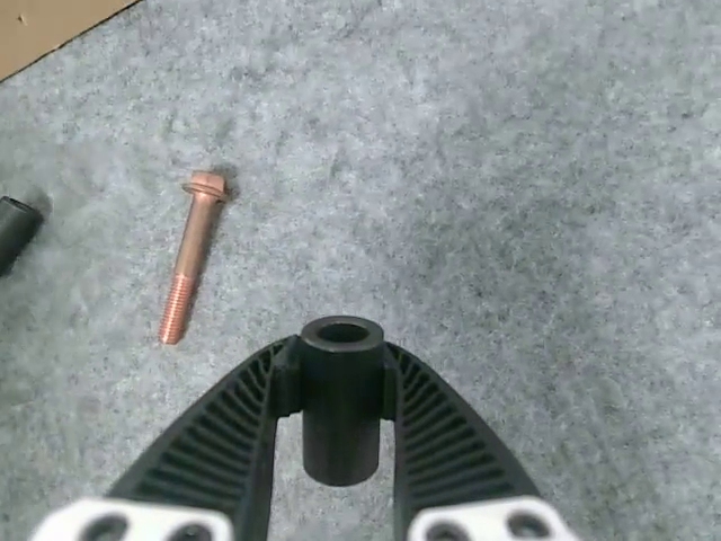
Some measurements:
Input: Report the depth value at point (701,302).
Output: 19.7 cm
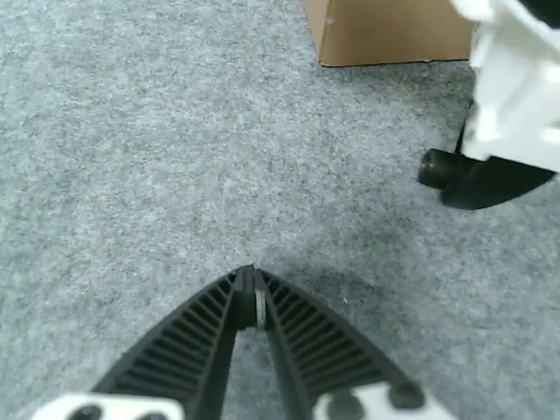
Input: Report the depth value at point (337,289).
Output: 17.6 cm
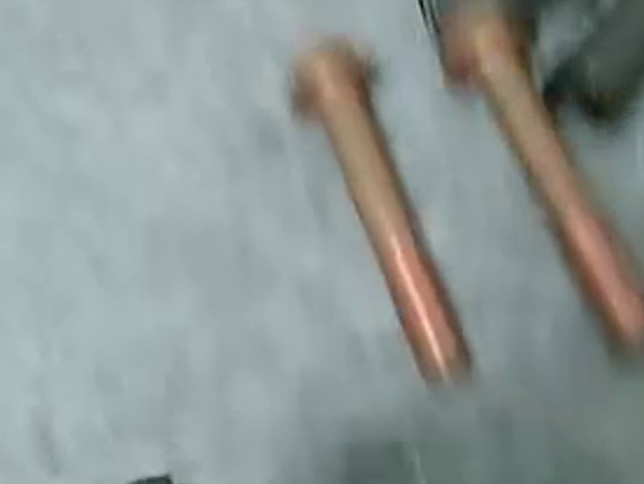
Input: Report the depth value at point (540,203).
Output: 21.0 cm
